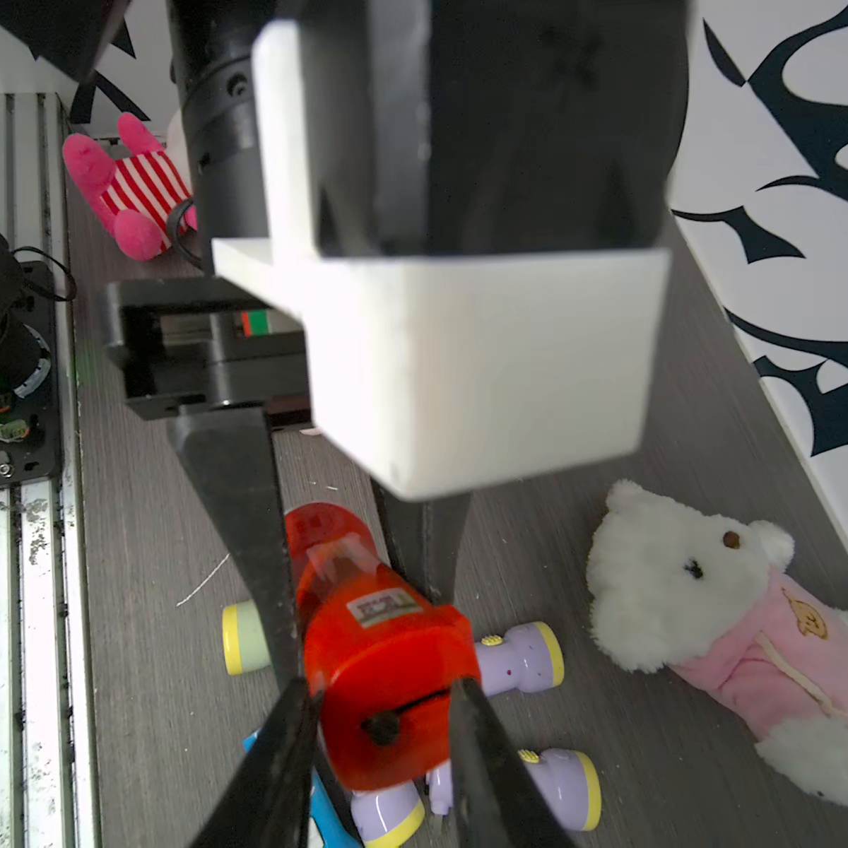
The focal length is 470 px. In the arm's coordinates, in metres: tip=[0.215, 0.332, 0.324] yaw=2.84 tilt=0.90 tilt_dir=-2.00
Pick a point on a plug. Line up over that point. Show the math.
Plug: at (383, 726)
Spot straight below the gripper: (391, 697)
Gap right in the image ≈ 0.000 m
Gap up in the image ≈ -0.005 m
Image right, in the arm's axes = (cos(yaw), sin(yaw)) = (cos(2.84), sin(2.84)) = (-0.955, 0.297)
Image up, in the arm's axes = (-sin(yaw), cos(yaw)) = (-0.297, -0.955)
Move = gap right × image right + gap up × image up = 0.000 × (-0.955, 0.297) + (-0.005) × (-0.297, -0.955) = (0.001, 0.005) m
Target = tip + move = (0.215, 0.332) + (0.001, 0.005) = (0.216, 0.337) m
Distance to move = √(0.001² + 0.005²) = 0.005 m
Lined up before moving (within 0.02 m)? 0.005 < 0.02, so yes
